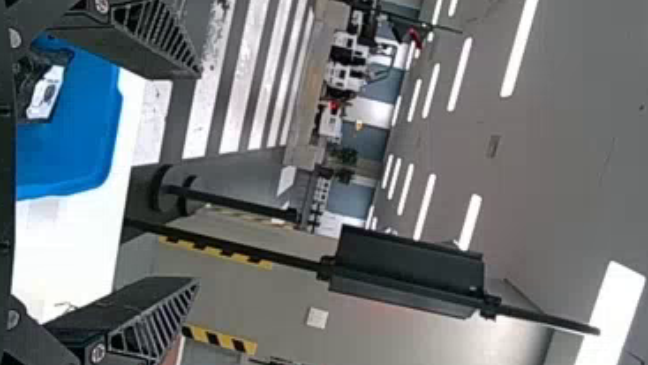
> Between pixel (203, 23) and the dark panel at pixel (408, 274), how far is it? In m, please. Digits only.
2.02
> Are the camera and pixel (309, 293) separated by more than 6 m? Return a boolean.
False
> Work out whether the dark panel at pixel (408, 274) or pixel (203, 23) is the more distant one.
pixel (203, 23)
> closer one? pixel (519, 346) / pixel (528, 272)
pixel (519, 346)
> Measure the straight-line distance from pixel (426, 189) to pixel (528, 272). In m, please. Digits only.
3.86
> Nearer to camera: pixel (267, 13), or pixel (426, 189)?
pixel (267, 13)
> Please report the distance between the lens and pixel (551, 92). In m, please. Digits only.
3.36
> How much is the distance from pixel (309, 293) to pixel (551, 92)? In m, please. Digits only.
2.77
